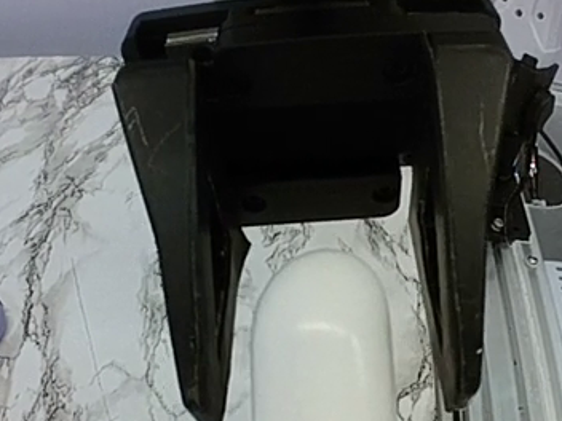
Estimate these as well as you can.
1. Please report the distance between the lens and the spot at pixel [465, 158]. A rough figure will do.
107 mm.
2. Figure out whether the spot at pixel [283, 192] or the spot at pixel [182, 43] is nearer the camera.
The spot at pixel [182, 43].
3. Depth estimate for the spot at pixel [205, 367], please. A rough figure will do.
100 mm.
4. Find the depth of the spot at pixel [66, 316]. A rough figure will do.
392 mm.
5. How far into the scene is the spot at pixel [155, 157], counting from the camera? A rough figure will do.
112 mm.
6. how far away is the spot at pixel [355, 278] from the camera in this shot
A rough figure will do.
93 mm.
